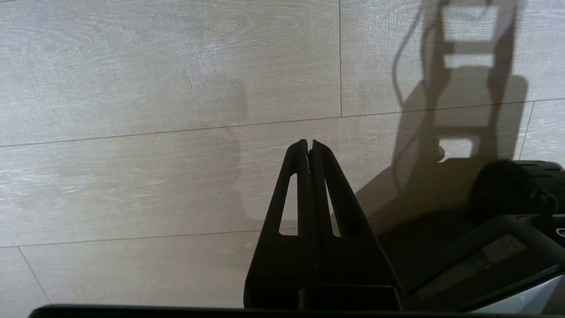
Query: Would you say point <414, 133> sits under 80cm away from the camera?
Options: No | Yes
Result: Yes
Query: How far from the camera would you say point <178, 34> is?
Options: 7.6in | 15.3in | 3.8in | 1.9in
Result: 15.3in
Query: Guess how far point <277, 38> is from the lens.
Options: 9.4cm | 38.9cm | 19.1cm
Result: 38.9cm
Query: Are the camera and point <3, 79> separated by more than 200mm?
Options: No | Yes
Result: Yes
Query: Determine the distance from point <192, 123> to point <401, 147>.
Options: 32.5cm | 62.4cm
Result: 32.5cm
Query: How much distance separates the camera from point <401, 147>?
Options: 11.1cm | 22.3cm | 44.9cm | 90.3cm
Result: 44.9cm
